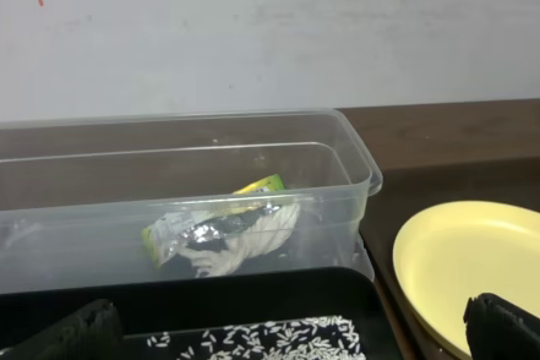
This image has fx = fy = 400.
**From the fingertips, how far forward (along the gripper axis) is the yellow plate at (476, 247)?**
~21.4 cm.

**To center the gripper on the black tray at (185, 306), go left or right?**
Left.

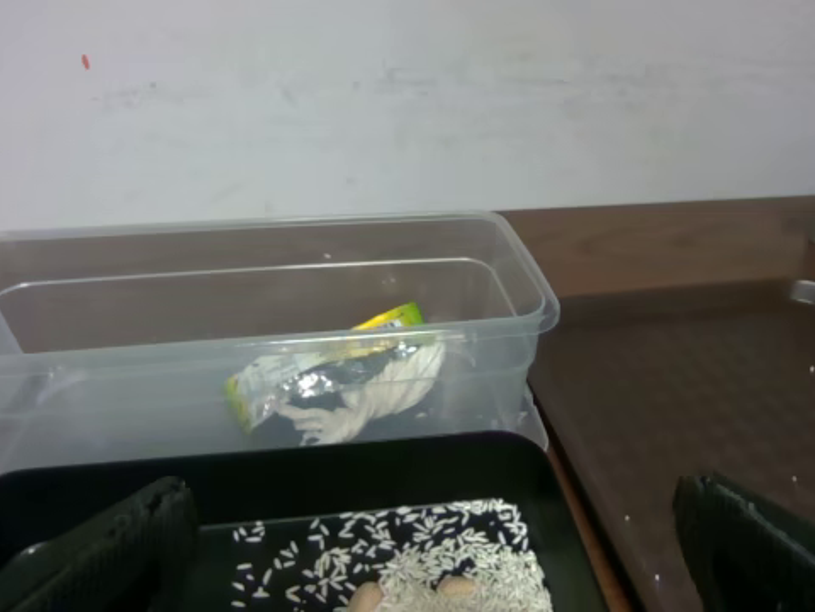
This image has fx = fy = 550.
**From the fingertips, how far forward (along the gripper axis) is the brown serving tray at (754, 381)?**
~24.0 cm.

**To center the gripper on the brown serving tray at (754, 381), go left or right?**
Right.

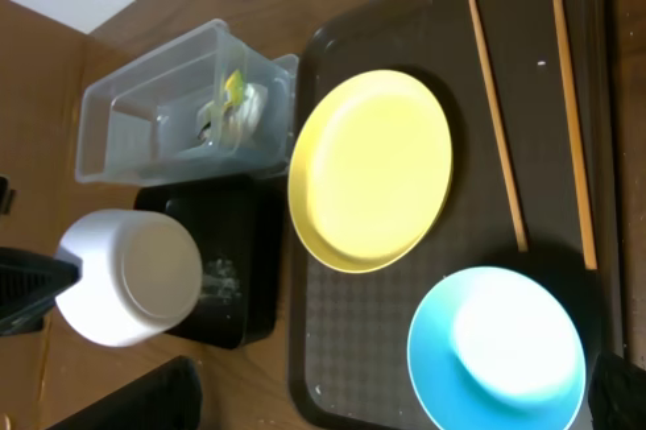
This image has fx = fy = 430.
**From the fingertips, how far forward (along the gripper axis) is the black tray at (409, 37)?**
~36.2 cm.

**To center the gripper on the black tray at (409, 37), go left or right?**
Right.

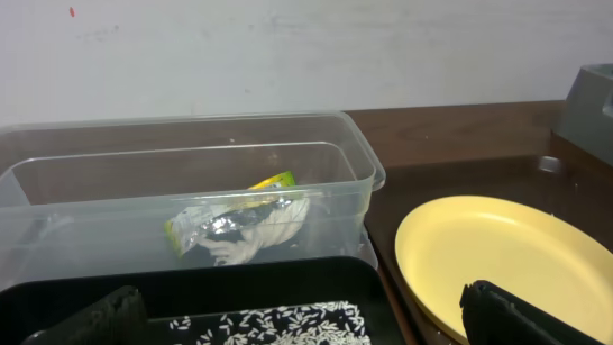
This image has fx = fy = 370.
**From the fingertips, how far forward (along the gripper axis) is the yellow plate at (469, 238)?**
~21.4 cm.

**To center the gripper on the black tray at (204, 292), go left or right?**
Left.

